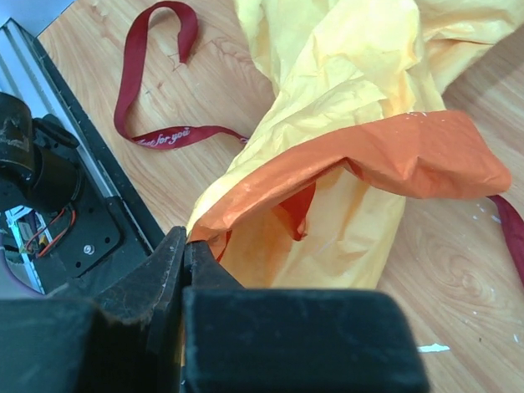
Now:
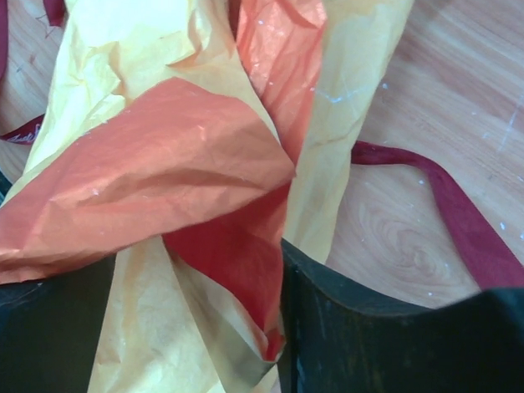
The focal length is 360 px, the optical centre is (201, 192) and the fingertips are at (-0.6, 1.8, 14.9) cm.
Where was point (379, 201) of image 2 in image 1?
[434, 227]
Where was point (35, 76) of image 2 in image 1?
[160, 98]
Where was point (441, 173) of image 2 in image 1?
[509, 209]
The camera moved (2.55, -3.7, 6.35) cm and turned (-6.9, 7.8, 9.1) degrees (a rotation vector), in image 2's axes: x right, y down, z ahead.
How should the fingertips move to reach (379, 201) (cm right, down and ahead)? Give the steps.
Match in image 1: (434, 227)
Lens distortion: small
Corrected for the turn = (434, 227) rotated by (6.9, -7.8, -9.1) degrees = (369, 152)
Shift in y = 152 - 201 = -49 px
Pixels from centre = 152 - 192 = -40 px
Depth = (focal length * move down - pixels from centre * move ahead) / shift = (360 * (-3.7) - (-40) * 6.35) / (-49) = (-1332 - (-254)) / (-49) = -1078 / (-49) = 22.0 cm
Right of the camera = (x - centre x) * depth / focal length = (379 - 201) * 22.0 / 360 = 10.9 cm
Down from the camera = (y - centre y) * depth / focal length = (201 - 192) * 22.0 / 360 = 0.6 cm
From the fingertips = (right, down, depth) - fingertips = (10.9, 0.6, 22.0) - (-0.6, 1.8, 14.9) = (11.5, -1.2, 7.1) cm
Between the fingers? no
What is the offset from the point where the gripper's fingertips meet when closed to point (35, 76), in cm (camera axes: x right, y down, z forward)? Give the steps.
Match in image 1: (160, 98)
Lens distortion: small
Corrected for the turn = (160, 98) rotated by (6.9, -7.8, -9.1) degrees = (88, 59)
Shift in x = 88 - 35 = 53 px
Pixels from centre = 88 - 201 = -113 px
Depth = (focal length * move right - pixels from centre * move ahead) / shift = (360 * 2.55 - (-113) * 6.35) / 53 = (918 - (-717.55)) / 53 = 1635.55 / 53 = 30.9 cm
Right of the camera ~ -14.4 cm
Down from the camera ~ -10.1 cm
From the fingertips = (right, down, depth) - fingertips = (-14.4, -10.1, 30.9) - (-0.6, 1.8, 14.9) = (-13.8, -11.9, 16.0) cm
Between the fingers? no
